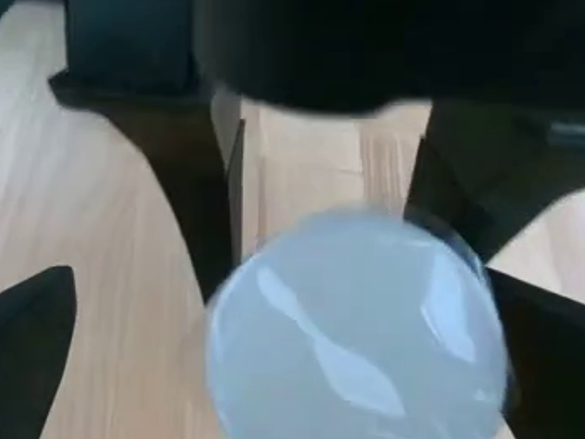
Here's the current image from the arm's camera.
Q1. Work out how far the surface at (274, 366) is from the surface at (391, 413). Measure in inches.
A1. 0.7 inches

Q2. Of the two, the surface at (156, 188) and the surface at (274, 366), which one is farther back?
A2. the surface at (156, 188)

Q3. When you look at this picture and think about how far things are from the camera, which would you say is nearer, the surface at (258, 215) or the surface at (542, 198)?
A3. the surface at (542, 198)

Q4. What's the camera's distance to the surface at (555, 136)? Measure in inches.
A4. 3.7 inches

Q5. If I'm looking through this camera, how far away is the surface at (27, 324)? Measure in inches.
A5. 3.2 inches

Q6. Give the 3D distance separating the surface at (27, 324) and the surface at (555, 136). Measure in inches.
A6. 3.6 inches

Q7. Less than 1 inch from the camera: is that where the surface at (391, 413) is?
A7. no

